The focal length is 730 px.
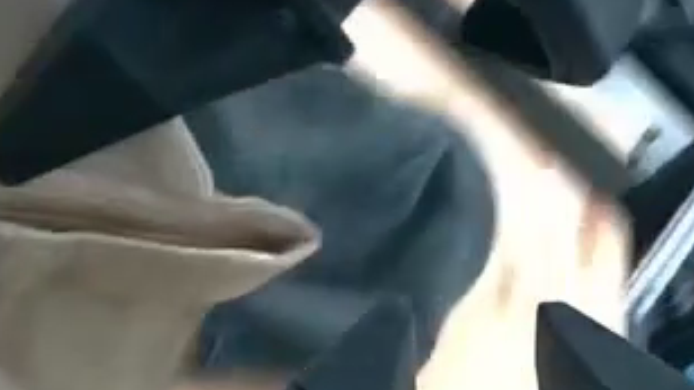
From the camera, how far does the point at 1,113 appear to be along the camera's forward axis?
0.164 meters

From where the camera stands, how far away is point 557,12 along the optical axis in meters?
0.127

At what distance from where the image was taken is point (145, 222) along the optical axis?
18.7 cm

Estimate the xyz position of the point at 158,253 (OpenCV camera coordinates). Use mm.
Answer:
(-47, 15, 188)

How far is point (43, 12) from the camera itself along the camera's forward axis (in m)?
0.163

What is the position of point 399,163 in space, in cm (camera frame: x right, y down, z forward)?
(2.9, -1.7, 39.3)

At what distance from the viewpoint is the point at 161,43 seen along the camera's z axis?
0.160 metres

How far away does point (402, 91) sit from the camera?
558mm

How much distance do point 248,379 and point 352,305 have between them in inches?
2.25

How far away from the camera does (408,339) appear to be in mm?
95

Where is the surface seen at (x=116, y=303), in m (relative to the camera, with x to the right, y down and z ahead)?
(-0.060, 0.028, 0.196)

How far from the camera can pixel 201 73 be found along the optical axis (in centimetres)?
16.6

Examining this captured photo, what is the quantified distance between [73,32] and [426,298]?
24.1cm

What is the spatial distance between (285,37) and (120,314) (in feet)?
0.286

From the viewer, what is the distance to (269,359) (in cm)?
33.1

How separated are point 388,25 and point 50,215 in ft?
1.539
